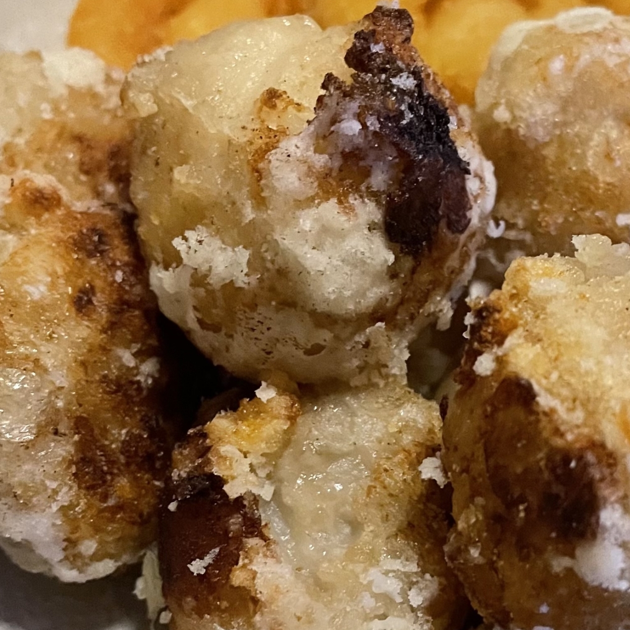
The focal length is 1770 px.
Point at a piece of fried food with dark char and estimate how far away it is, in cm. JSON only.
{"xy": [43, 389], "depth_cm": 21.2}
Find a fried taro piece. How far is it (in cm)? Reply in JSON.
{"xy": [627, 453], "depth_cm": 18.4}
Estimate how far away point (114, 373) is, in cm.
21.8
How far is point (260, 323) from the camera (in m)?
0.207
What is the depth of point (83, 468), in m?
0.214
